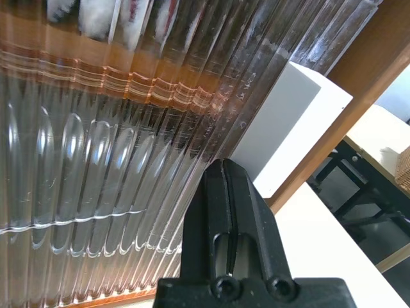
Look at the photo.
Estimate the extra distance from the camera to the spot at (256,126) compared with the spot at (189,256). Reply in plain English.
Answer:
I'd say 2.6cm.
Is the spot at (136,279) less than 22cm away from where the picture was taken? Reply YES or NO.
Answer:
YES
Is it the spot at (279,114) or the spot at (167,283) that's closer to the camera? Reply in plain English.
Answer:
The spot at (167,283).
Is the separation between the spot at (282,246) and the camera under 14cm? Reply YES or NO.
Answer:
YES
How far is the spot at (197,281) from where the picture was taken? Reply in plain English.
Answer:
I'd estimate 6.9cm.
Please determine how far apart the spot at (189,256) and the spot at (282,246) are. Reply in plain English.
Answer:
Somewhere around 2.7cm.
